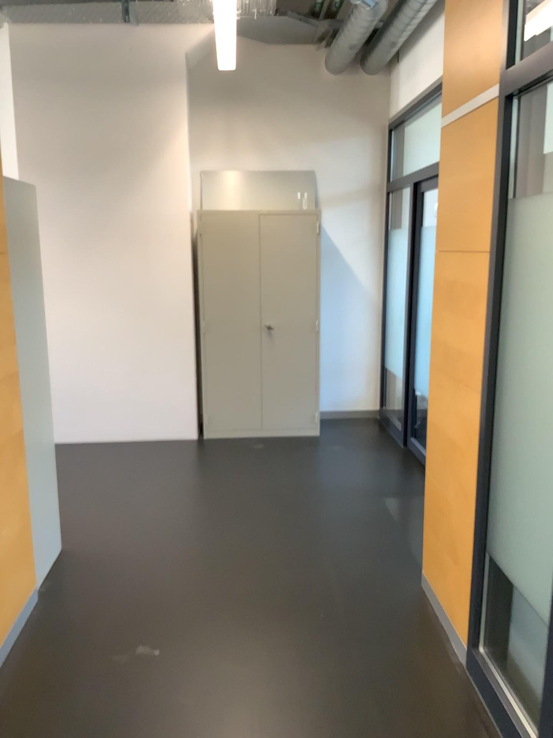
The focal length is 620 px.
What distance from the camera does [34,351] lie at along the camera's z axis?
2758mm

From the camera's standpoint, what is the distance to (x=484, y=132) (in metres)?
2.18

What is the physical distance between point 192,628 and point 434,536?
43.2 inches

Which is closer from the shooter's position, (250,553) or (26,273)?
(26,273)

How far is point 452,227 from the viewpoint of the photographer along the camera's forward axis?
93.7 inches

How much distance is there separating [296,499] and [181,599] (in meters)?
1.31

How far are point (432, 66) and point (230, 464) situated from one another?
122 inches

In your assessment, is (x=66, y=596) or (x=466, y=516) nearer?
(x=466, y=516)

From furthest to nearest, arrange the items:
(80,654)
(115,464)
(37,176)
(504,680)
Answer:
(37,176) > (115,464) > (80,654) > (504,680)

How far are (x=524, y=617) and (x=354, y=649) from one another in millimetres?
684

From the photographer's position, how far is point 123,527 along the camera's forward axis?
3576mm

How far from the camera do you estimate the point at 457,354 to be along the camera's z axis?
2408 mm

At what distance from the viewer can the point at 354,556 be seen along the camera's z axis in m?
3.24

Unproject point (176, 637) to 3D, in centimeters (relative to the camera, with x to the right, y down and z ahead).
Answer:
(-41, 114, 256)

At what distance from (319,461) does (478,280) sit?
2699 mm

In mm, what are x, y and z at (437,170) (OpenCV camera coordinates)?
(626, -735, 2387)

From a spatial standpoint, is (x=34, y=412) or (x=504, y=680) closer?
(x=504, y=680)

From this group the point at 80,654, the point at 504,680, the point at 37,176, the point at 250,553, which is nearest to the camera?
the point at 504,680

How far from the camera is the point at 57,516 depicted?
3658 millimetres

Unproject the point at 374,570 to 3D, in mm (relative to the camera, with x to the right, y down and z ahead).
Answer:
(495, 1048, 3096)

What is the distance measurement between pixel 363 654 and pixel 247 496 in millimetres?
1703

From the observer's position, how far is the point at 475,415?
7.51 ft

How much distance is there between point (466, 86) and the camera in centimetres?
220
